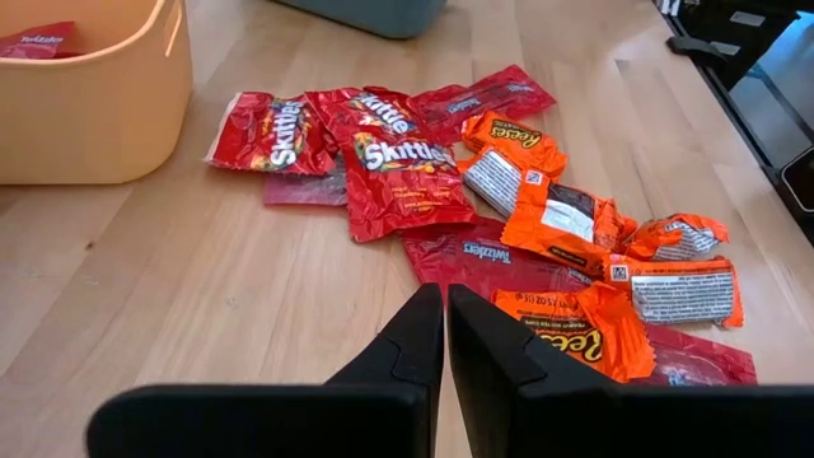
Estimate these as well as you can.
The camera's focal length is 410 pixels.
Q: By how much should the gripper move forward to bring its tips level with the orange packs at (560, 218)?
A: approximately 11.1 cm
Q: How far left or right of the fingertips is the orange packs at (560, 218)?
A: right 6.8 cm
